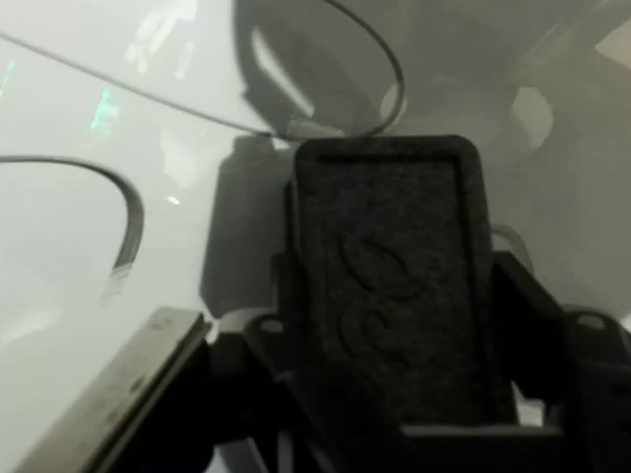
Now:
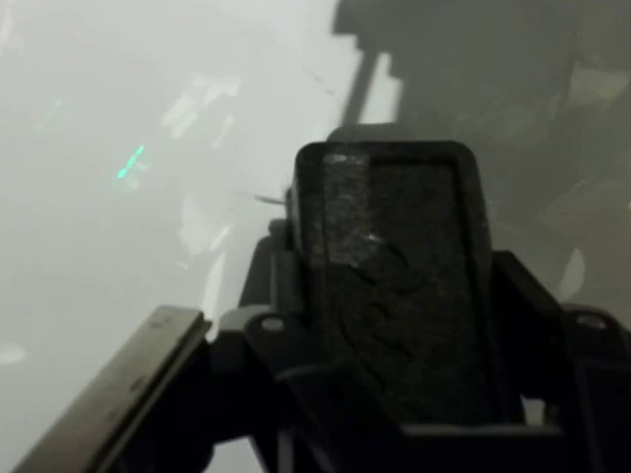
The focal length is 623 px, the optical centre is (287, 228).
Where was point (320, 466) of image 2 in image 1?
on the gripper
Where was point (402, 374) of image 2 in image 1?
moved
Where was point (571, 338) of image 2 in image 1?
on the gripper
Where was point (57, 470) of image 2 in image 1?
on the gripper
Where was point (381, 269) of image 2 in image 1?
moved
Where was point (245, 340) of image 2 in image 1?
on the gripper
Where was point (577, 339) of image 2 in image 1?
on the gripper
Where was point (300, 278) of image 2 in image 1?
on the gripper
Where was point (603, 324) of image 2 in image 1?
on the gripper
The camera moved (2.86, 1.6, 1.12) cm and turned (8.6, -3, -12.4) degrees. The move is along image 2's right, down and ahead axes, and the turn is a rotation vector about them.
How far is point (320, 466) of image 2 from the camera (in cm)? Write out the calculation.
In image 1: it moves with the camera, so can't triangulate
Depth ≈ 8.6 cm
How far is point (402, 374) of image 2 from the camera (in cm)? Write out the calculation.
In image 1: it moved, so can't triangulate
Depth ≈ 14.1 cm
